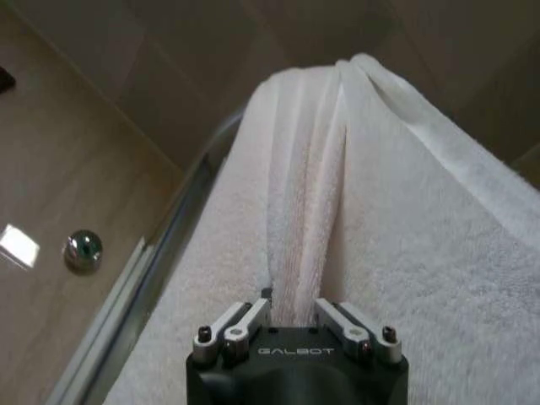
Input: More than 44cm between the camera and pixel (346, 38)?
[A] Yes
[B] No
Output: [A] Yes
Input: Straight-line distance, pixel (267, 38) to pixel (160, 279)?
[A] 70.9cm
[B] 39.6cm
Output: [A] 70.9cm
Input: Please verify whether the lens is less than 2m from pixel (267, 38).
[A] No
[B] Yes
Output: [B] Yes
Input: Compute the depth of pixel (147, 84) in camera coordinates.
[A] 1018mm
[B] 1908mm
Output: [A] 1018mm
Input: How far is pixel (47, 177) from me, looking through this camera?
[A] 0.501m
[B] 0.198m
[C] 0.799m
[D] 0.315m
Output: [C] 0.799m
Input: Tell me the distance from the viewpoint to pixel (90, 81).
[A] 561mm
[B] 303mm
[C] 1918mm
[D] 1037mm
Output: [D] 1037mm
